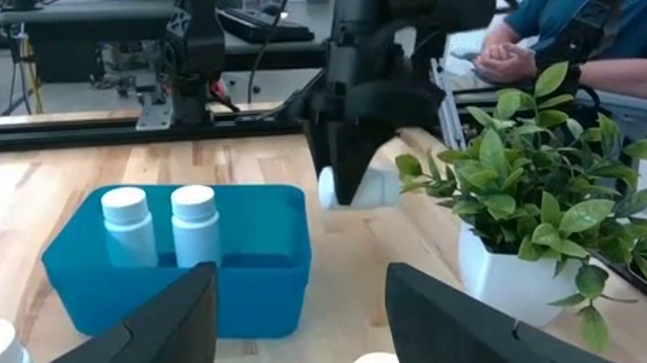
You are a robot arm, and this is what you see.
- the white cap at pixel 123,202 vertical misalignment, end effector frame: Down: 2.8 in
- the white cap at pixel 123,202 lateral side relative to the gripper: Left
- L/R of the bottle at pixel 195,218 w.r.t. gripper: Left
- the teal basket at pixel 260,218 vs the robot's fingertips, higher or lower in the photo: Higher
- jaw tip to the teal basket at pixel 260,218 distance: 12.1 in
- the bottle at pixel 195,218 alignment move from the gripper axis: Left: 2.5 in and down: 3.3 in
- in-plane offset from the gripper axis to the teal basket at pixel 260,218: Left: 0.5 in and down: 3.9 in
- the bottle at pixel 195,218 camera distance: 14.8 in
